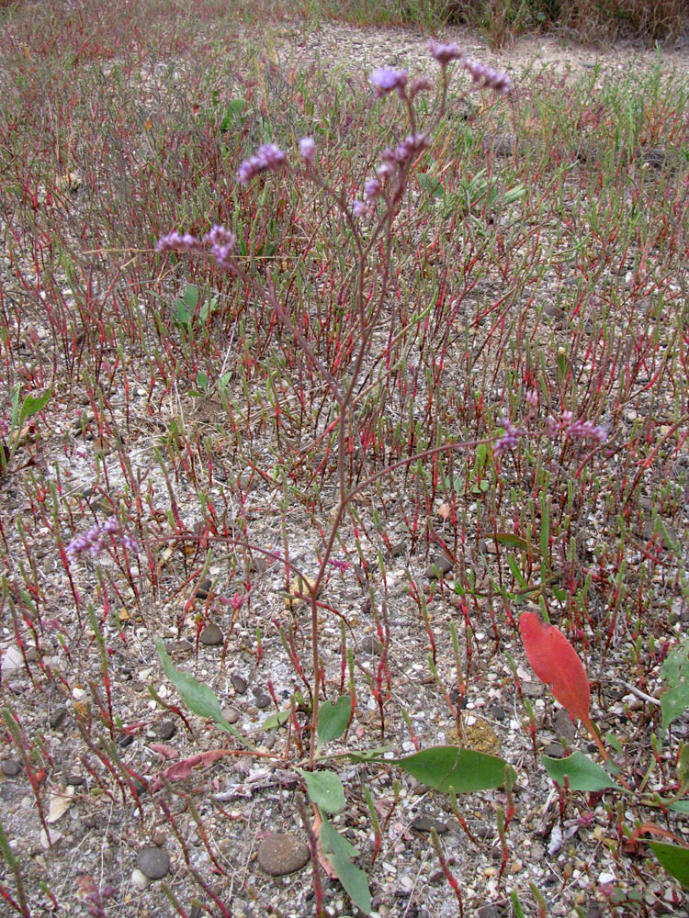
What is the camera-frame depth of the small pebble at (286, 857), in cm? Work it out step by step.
Edge pixels: (256, 855), (310, 855)
Actual size parallel to the image plane ≈ 2.5 cm
Size in pixels = 310 - 256 = 54 px
Focal length ≈ 960 px
Depth = focal length * actual size / size in pixels = 960 * 2.5 / 54 = 44.4 cm
